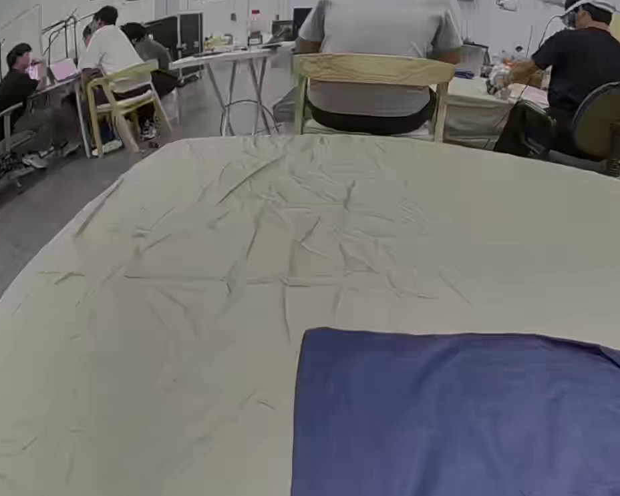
From where the picture was taken, the spot at (564, 348) is about 15in away.
Comparing the spot at (270, 41) with the spot at (225, 318), the object at greater depth is the spot at (270, 41).
The camera is separated from the spot at (228, 346) by 17in.
Of the spot at (206, 479) and the spot at (429, 370), the lower depth value goes to the spot at (206, 479).
